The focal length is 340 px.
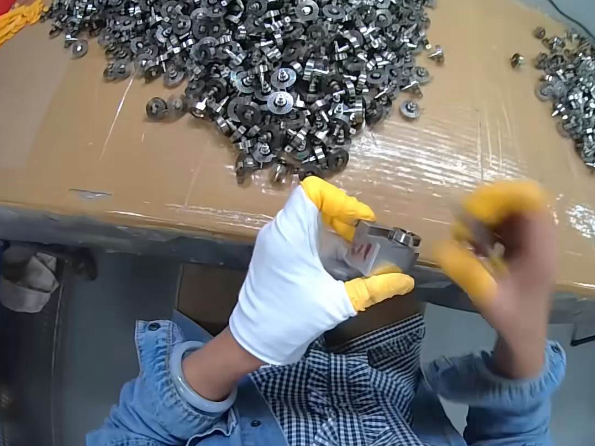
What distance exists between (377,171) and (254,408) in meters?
0.256

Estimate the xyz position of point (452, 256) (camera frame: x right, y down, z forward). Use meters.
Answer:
(0.087, 0.018, 0.178)

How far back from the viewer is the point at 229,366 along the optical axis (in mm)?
230

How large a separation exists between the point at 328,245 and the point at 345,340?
295 mm

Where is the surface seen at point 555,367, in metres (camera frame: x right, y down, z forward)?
(0.247, 0.136, 0.237)

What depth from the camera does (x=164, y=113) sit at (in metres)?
0.301

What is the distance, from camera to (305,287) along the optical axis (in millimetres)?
205

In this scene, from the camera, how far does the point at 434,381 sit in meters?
0.309

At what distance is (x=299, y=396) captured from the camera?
0.343 meters

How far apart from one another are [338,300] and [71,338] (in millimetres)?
1086

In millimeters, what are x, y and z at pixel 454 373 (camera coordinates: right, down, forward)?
(166, 162, 312)

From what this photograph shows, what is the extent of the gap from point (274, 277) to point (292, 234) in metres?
0.029

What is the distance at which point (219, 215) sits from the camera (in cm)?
29.0

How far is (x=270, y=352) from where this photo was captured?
21.5 cm

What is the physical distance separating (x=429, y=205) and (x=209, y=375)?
244mm

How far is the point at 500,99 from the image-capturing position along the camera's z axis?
338mm

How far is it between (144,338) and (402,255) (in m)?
0.248

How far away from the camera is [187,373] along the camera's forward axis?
250mm
